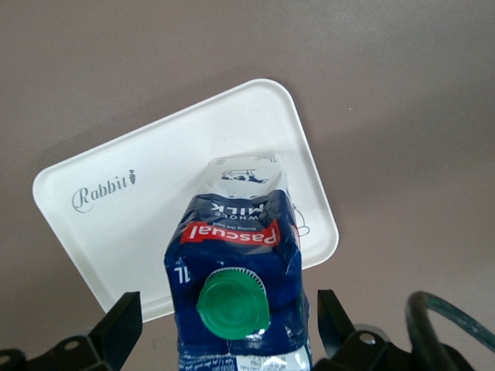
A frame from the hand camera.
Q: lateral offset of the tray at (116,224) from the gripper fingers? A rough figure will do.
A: 6 in to the left or so.
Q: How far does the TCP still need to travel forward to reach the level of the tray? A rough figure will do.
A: Looks like 7 in.
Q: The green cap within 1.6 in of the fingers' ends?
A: Yes.
